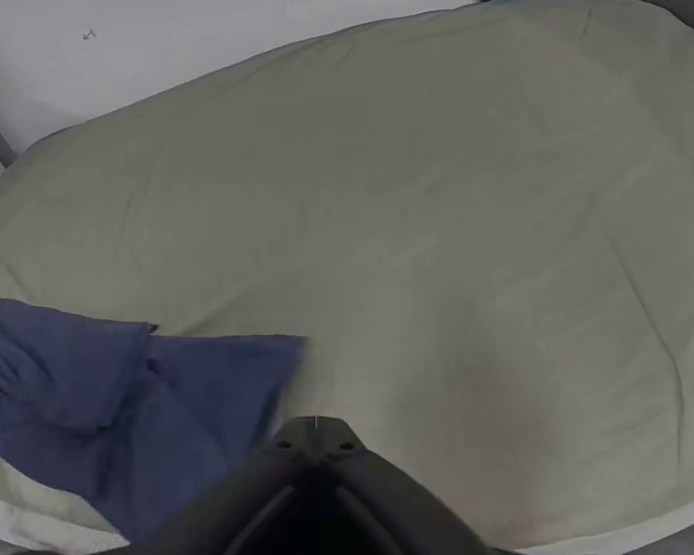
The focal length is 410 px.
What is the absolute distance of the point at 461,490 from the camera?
261 mm

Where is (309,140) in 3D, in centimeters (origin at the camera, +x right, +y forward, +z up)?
(-5.6, 59.1, 20.7)

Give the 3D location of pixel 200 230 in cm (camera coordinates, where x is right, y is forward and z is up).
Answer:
(-19.2, 50.8, 6.0)

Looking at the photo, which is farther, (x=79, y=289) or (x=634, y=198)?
(x=79, y=289)

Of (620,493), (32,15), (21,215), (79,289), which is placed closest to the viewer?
(620,493)

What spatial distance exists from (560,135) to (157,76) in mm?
1193

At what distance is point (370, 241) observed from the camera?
426 mm

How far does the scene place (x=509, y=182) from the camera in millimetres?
432

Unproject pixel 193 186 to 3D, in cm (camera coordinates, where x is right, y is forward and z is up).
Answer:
(-23.6, 58.6, 13.8)

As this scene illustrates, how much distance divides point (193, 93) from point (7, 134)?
100.8 centimetres

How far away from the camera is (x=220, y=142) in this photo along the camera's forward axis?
668mm

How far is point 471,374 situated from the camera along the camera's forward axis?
1.030ft

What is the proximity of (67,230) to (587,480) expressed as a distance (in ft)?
2.638

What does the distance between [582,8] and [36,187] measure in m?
1.422

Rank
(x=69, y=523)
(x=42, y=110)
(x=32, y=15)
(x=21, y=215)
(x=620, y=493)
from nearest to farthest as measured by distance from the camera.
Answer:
1. (x=620, y=493)
2. (x=69, y=523)
3. (x=21, y=215)
4. (x=32, y=15)
5. (x=42, y=110)

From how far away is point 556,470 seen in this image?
0.251 m

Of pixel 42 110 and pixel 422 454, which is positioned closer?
pixel 422 454

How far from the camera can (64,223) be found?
0.638m

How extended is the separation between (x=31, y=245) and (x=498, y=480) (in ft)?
2.700

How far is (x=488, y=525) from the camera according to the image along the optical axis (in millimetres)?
242

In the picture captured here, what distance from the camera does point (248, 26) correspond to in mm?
1021

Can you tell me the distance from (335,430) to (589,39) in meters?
0.851
